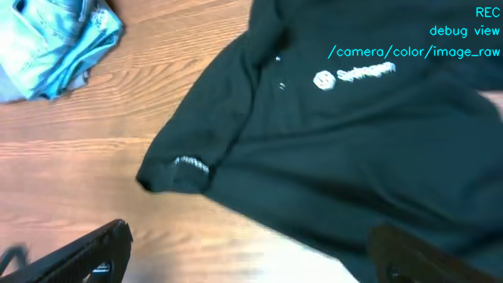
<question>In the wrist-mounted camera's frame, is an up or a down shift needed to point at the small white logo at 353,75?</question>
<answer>up</answer>
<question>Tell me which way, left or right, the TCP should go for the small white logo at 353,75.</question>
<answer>right</answer>
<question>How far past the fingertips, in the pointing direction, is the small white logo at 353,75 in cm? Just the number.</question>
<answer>26.5</answer>
